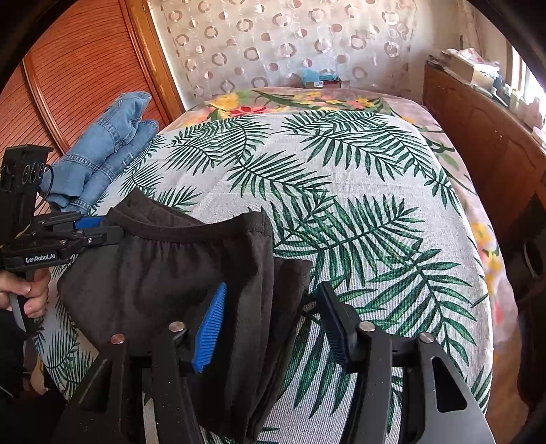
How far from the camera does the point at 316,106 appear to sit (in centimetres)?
92.0

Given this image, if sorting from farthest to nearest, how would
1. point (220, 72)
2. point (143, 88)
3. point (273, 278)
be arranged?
point (220, 72), point (143, 88), point (273, 278)

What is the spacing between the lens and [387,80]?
126.0 cm

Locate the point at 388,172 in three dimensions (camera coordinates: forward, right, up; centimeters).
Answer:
(19.0, 12.2, 6.5)

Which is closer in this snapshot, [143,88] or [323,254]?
[323,254]

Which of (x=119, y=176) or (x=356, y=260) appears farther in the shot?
(x=119, y=176)

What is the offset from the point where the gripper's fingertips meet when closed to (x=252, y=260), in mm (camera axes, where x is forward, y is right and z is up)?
(2, -13, 21)

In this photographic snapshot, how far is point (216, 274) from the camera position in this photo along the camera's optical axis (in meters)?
0.136

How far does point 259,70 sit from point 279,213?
6.579ft

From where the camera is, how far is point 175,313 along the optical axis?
12.7 cm

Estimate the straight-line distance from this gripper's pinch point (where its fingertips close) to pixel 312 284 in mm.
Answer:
27

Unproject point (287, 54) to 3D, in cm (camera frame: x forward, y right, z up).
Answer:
(134.3, 13.8, 157.4)

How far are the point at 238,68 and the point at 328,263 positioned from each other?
6.971 feet

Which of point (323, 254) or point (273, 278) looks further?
point (323, 254)

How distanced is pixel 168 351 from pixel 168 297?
81 millimetres

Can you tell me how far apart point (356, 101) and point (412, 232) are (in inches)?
43.56

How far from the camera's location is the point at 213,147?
0.905 ft

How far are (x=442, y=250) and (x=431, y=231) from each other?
2.0 cm

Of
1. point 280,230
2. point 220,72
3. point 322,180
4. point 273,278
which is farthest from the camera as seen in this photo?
point 220,72

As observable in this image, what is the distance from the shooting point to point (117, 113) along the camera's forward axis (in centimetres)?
25.4

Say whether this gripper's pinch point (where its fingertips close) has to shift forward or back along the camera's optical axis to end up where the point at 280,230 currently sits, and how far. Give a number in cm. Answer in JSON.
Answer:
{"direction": "forward", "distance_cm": 3.9}

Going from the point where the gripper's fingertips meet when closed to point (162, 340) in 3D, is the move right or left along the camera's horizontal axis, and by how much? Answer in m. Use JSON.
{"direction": "left", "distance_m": 0.042}

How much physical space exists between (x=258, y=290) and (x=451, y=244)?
160 millimetres

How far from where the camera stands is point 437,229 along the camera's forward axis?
0.463 feet

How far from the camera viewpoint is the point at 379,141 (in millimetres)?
226

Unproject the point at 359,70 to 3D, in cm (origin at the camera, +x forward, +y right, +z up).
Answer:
(128.6, 75.2, 140.8)

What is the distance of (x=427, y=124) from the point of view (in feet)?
2.325
